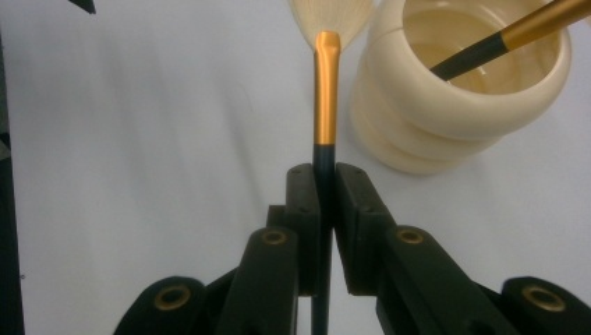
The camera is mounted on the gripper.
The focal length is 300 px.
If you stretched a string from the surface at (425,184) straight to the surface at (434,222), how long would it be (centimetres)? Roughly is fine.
3 cm
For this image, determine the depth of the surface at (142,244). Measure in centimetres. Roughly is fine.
22 cm
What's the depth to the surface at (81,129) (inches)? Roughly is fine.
10 in
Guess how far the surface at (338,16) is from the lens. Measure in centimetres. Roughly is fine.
8 cm
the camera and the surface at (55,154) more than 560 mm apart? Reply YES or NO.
NO
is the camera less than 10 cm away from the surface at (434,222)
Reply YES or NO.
NO
